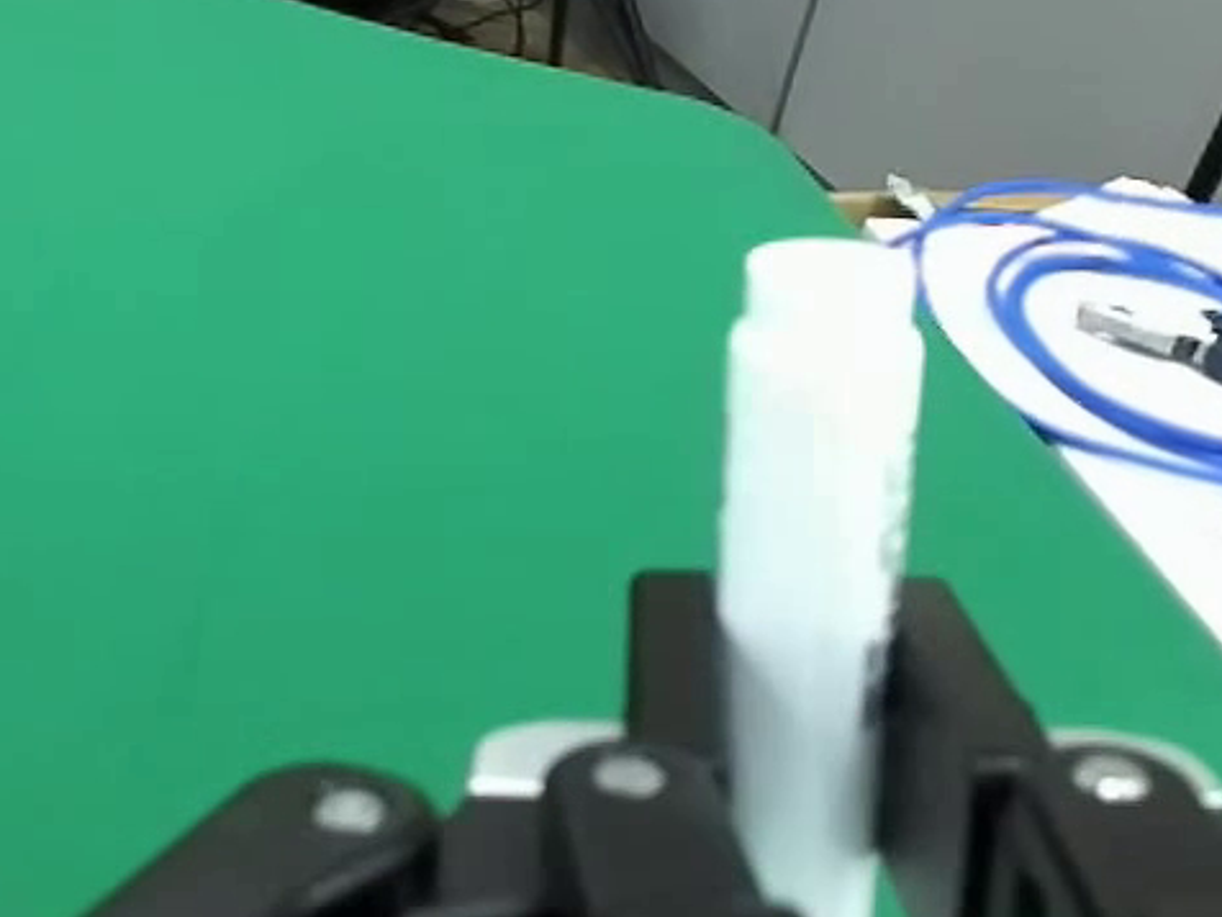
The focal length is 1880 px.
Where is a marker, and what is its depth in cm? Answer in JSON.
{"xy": [817, 479], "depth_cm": 15.1}
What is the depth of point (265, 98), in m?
0.822
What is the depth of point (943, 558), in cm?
63.6
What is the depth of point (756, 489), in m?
0.154
